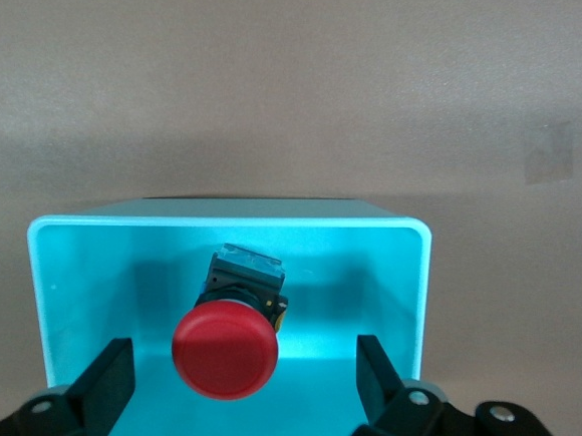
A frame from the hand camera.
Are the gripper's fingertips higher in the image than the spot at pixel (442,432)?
Yes.
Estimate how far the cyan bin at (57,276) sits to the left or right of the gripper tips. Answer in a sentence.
The side offset from the fingertips to the cyan bin at (57,276) works out to 7.2 cm to the left.
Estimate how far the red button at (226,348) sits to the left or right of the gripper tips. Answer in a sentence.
The side offset from the fingertips to the red button at (226,348) works out to 0.5 cm to the left.
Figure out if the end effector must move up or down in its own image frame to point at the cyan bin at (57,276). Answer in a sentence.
In the camera picture, the jaws need to travel toward the cyan bin at (57,276) by going up.
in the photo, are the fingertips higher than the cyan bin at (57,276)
No.
